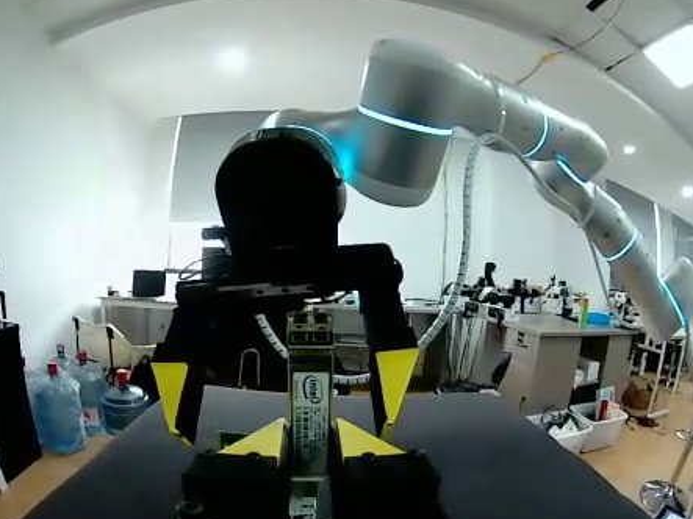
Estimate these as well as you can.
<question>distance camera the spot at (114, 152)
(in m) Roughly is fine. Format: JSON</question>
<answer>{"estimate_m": 2.3}</answer>
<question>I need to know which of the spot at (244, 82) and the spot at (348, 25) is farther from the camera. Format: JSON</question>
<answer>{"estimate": "spot at (244, 82)"}</answer>
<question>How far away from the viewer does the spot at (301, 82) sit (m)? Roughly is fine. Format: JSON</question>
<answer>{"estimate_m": 2.5}</answer>
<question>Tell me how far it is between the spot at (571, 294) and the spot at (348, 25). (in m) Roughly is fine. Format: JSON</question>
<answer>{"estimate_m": 2.8}</answer>
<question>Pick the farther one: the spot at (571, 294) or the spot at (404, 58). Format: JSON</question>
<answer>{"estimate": "spot at (571, 294)"}</answer>
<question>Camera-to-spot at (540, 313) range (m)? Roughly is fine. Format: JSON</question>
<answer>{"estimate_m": 2.6}</answer>
